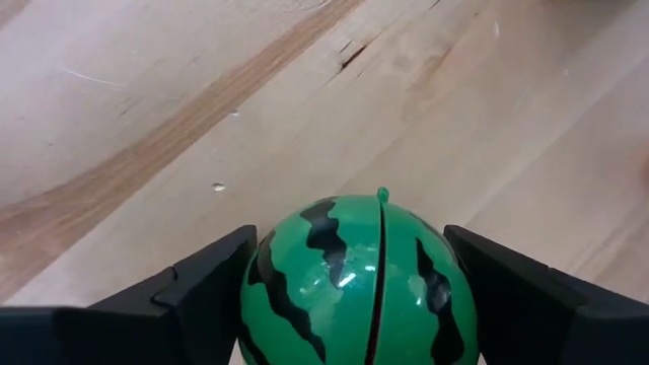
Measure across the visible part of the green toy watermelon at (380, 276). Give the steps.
Physical size ≈ 5.2 cm
Edge pixels: (244, 276), (463, 276)
Size in pixels = 463 - 244 = 219 px
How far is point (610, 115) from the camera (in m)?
0.136
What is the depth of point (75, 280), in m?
0.104
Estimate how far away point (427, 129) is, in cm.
12.2
